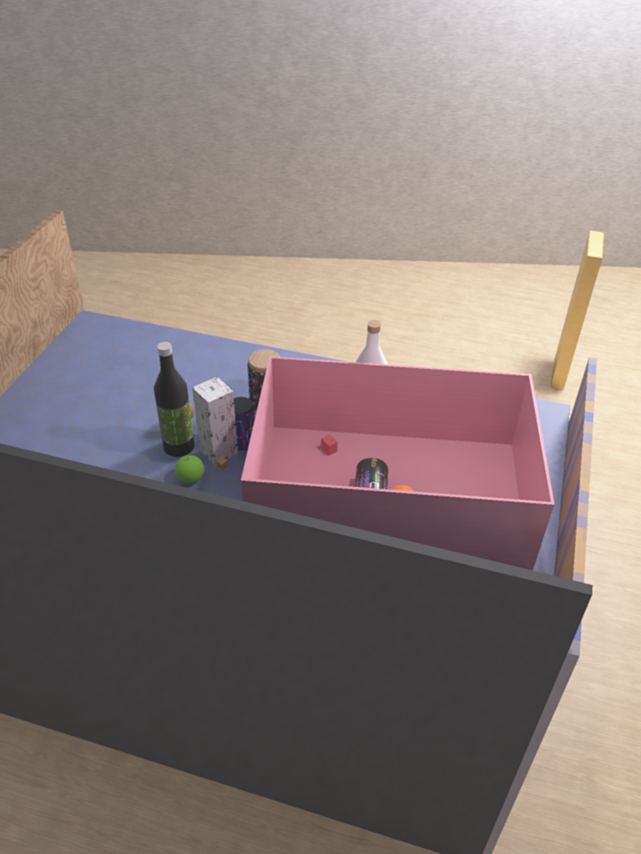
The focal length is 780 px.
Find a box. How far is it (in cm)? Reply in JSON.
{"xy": [215, 419], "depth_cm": 175.6}
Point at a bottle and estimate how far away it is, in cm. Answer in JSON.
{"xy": [173, 406], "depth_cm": 175.5}
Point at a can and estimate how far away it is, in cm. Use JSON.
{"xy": [244, 421], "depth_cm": 181.5}
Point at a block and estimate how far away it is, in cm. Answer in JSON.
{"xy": [329, 444], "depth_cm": 184.8}
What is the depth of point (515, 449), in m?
1.86
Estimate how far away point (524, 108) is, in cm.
365.9
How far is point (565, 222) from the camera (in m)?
4.04
